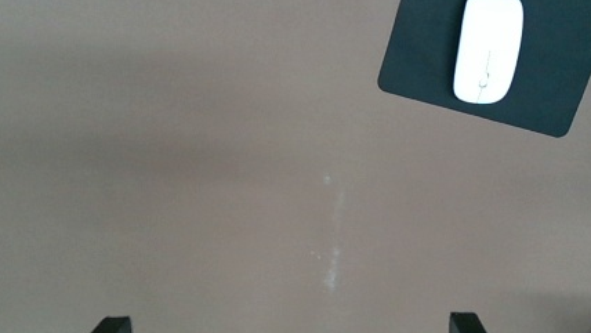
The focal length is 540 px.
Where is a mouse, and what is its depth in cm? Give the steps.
Location: (489, 46)
Endpoints: (458, 42), (518, 50)
Size in pixels = sqrt((518 - 458)^2 + (50 - 42)^2) = 61 px
Physical size ≈ 5.8 cm
Distance = focal length * physical size / size in pixels = 540 * 5.8 / 61 = 51.3 cm
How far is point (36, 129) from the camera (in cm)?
55.9
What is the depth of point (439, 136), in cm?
55.9
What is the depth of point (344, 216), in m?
0.585
